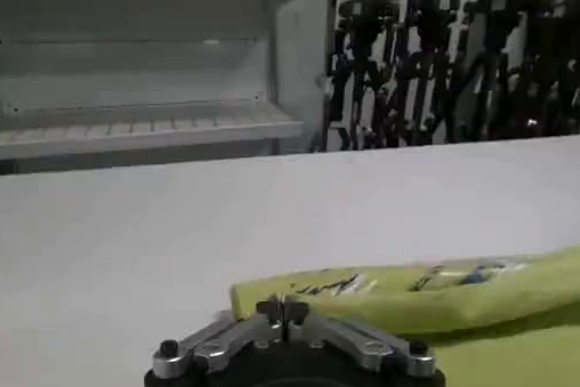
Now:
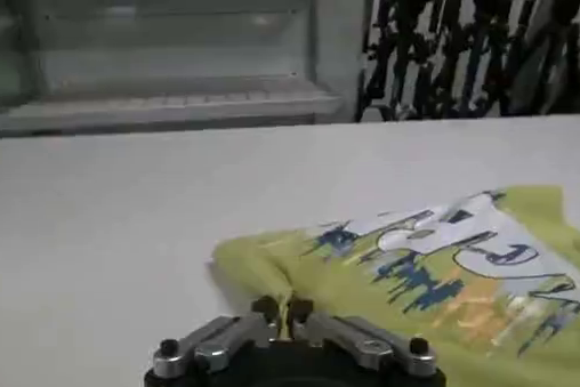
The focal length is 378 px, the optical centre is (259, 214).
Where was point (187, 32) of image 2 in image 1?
[148, 58]
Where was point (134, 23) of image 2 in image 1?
[92, 48]
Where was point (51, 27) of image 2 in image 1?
[3, 52]
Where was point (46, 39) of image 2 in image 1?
out of view
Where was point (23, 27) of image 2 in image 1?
out of view
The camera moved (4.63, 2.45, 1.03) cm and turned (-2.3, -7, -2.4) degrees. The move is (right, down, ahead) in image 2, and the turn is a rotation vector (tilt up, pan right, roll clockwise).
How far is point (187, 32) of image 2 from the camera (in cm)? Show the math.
Match in image 1: (148, 58)
Lens distortion: small
With the camera's turn undone = (148, 58) rotated by (2.3, 7, 2.4) degrees = (202, 41)
Shift in x = 202 − 187 = 15 px
Pixels from centre = 202 − 259 = -57 px
Depth = (focal length × move right − pixels from centre × move ahead) ÷ shift = (378 × 4.63 − (-57) × 1.03) ÷ 15 = (1750.14 − (-58.71)) ÷ 15 = 1808.85 ÷ 15 = 120.6 cm
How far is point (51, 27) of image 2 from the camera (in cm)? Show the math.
Match in image 1: (3, 52)
Lens distortion: small
With the camera's turn undone = (3, 52) rotated by (2.3, 7, 2.4) degrees = (68, 37)
Shift in x = 68 − 51 = 17 px
Pixels from centre = 68 − 259 = -191 px
Depth = (focal length × move right − pixels from centre × move ahead) ÷ shift = (378 × 4.63 − (-191) × 1.03) ÷ 17 = (1750.14 − (-196.73)) ÷ 17 = 1946.87 ÷ 17 = 114.5 cm
